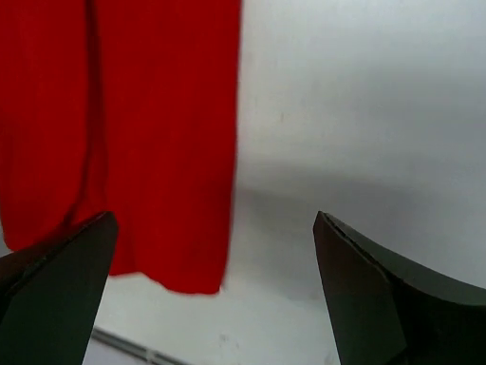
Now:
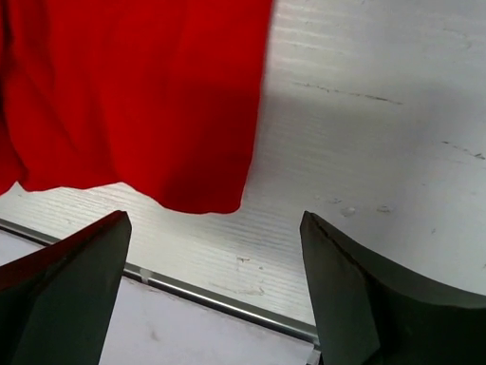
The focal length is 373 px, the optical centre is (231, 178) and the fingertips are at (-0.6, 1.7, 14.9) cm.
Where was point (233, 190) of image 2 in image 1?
[214, 268]
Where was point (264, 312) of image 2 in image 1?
out of view
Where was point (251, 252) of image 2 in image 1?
[230, 332]
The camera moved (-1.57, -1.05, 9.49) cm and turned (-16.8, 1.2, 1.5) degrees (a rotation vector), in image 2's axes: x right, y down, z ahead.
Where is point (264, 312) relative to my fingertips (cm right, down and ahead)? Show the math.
Same point in image 1: out of view, so can't triangulate
Estimated depth ≈ 23.5 cm
Right of the camera = (x − centre x) × depth ÷ focal length = (264 − 231) × 23.5 ÷ 373 = 2.1 cm
Down from the camera = (y − centre y) × depth ÷ focal length = (312 − 178) × 23.5 ÷ 373 = 8.4 cm
From the fingertips = (right, down, depth) − fingertips = (2.1, 8.4, 23.5) − (-0.6, 1.7, 14.9) = (2.7, 6.7, 8.6) cm
Is that point where the fingertips would close? no
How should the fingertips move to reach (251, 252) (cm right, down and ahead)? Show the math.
Same point in image 1: (230, 332)
Lens distortion: small
With the camera's turn undone = (230, 332) rotated by (16.8, -1.2, -1.5) degrees = (225, 215)
Disparity in y = 215 − 252 = -37 px
Pixels from centre = 215 − 178 = 37 px
Depth = (focal length × move down − pixels from centre × move ahead) ÷ disparity = (373 × (-1.05) − 37 × 9.49) ÷ (-37) = (-391.65 − 351.13) ÷ (-37) = -742.78 ÷ (-37) = 20.1 cm
Right of the camera = (x − centre x) × depth ÷ focal length = (251 − 231) × 20.1 ÷ 373 = 1.1 cm
Down from the camera = (y − centre y) × depth ÷ focal length = (252 − 178) × 20.1 ÷ 373 = 4.0 cm
From the fingertips = (right, down, depth) − fingertips = (1.1, 4.0, 20.1) − (-0.6, 1.7, 14.9) = (1.7, 2.3, 5.2) cm
Is that point where the fingertips would close? no
